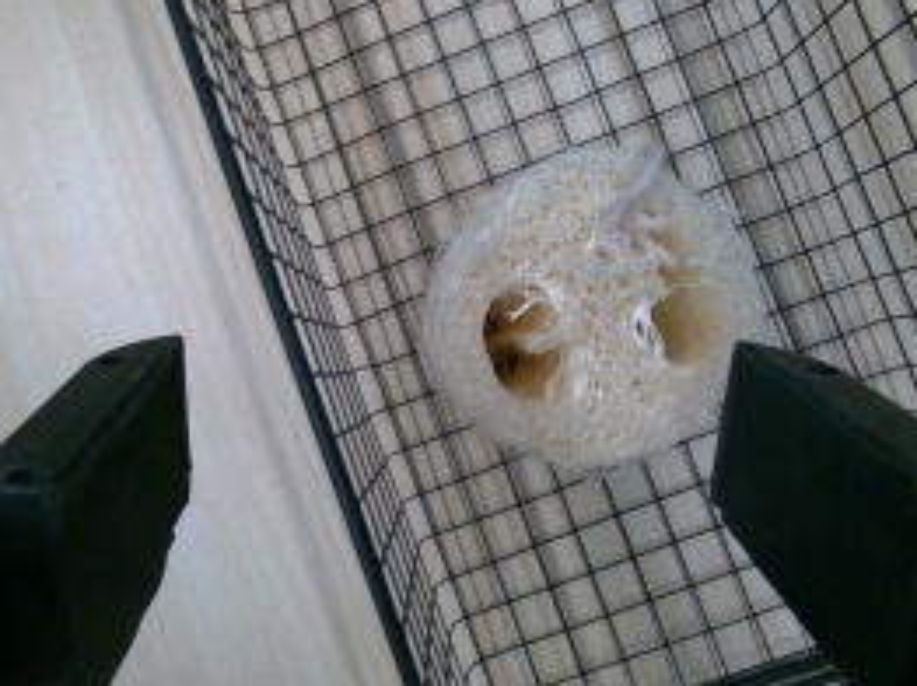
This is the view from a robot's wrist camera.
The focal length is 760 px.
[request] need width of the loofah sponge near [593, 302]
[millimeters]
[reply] 62 millimeters
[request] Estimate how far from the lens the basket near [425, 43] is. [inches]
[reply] 9.1 inches
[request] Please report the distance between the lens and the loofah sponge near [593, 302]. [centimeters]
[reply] 14.5 centimeters
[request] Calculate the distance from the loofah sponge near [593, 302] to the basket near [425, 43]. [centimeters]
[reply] 12.2 centimeters
